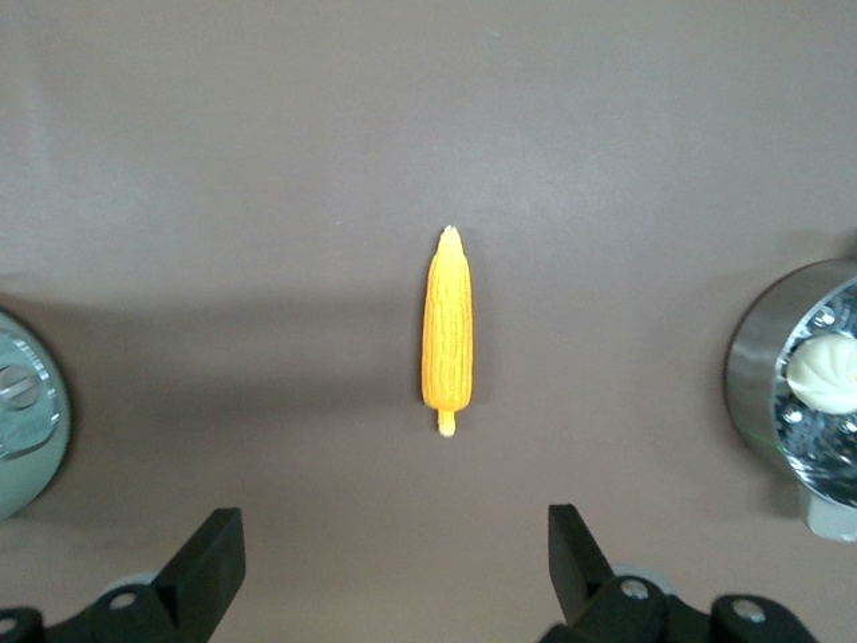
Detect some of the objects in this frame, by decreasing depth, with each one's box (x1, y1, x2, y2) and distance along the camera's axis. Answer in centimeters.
1. silver metal pot: [724, 260, 857, 541]; 54.0 cm
2. white swirl object: [786, 334, 857, 414]; 50.3 cm
3. yellow toy corn: [422, 226, 473, 437]; 49.5 cm

